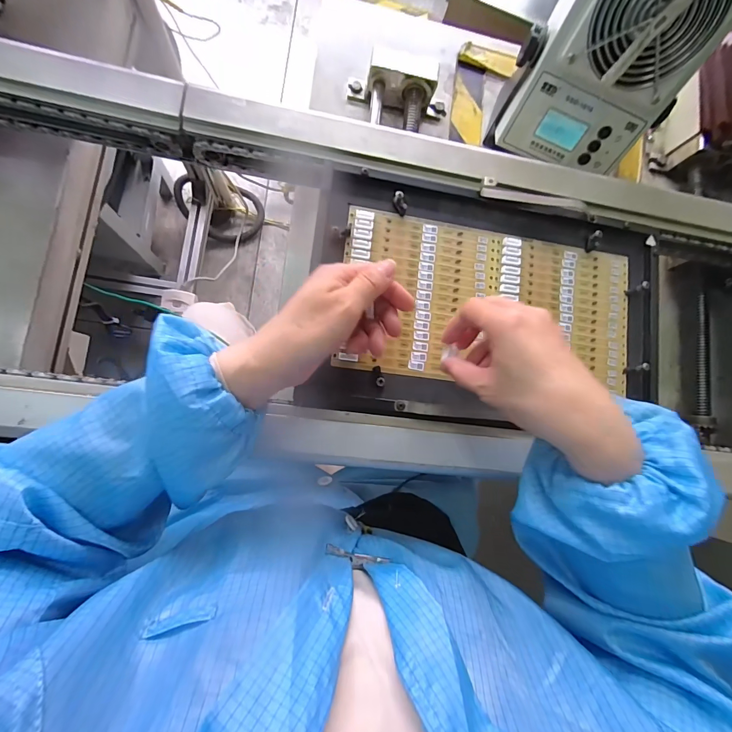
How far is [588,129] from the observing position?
1.453 ft

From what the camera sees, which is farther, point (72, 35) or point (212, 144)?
point (72, 35)

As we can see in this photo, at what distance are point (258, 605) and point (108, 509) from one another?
0.384 feet

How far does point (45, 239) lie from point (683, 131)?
85.3 centimetres

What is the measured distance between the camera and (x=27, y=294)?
1.332ft

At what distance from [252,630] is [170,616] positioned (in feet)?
0.165

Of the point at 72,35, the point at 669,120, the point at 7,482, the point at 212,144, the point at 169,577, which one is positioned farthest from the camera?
the point at 669,120

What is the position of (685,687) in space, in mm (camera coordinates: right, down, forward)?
(200, 201, 232)

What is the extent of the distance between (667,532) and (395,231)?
313 mm

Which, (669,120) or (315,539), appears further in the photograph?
(669,120)

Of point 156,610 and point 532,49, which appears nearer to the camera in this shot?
point 156,610

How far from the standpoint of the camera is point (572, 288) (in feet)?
1.291

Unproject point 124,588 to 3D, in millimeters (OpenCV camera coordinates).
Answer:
(-135, 125, 208)

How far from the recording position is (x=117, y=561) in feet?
0.855

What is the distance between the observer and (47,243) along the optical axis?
1.382ft

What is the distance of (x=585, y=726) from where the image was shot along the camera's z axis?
215mm

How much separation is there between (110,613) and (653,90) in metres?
0.640

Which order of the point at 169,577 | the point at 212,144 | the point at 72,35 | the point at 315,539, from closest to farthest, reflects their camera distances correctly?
the point at 169,577 → the point at 315,539 → the point at 212,144 → the point at 72,35

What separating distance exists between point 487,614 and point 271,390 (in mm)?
224

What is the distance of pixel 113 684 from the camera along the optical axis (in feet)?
0.571

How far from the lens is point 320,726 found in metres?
0.173

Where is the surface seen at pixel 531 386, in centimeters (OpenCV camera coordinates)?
(10.5, 1.3, 23.4)

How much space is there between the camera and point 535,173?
1.287ft
